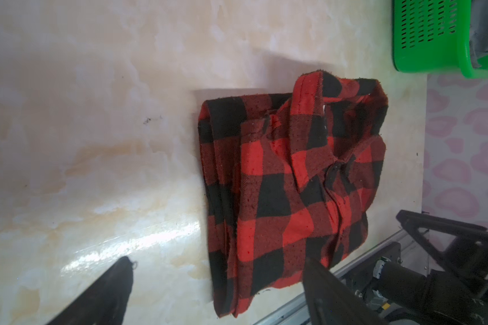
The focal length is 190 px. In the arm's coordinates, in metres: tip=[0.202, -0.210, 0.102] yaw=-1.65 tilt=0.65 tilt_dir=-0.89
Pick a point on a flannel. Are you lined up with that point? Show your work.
Flannel: at (292, 150)
Where the gripper would land if lowered straight down: (164, 214)
Error right in the picture: about 0.112 m
Error up in the picture: about 0.055 m
Picture right, in the arm's axes = (cos(yaw), sin(yaw)) = (cos(-1.65), sin(-1.65)) = (-0.079, -0.997)
Picture up, in the arm's axes = (-sin(yaw), cos(yaw)) = (0.997, -0.079)
Move = error right * picture right + error up * picture up = 0.112 * (-0.079, -0.997) + 0.055 * (0.997, -0.079) = (0.046, -0.116) m
Goal = tip + move = (0.202, -0.210) + (0.046, -0.116) = (0.248, -0.326) m
Length of the move = sqrt(0.046^2 + (-0.116)^2) = 0.125 m
Lined up (within 0.02 m)? 0.125 >= 0.02, so no
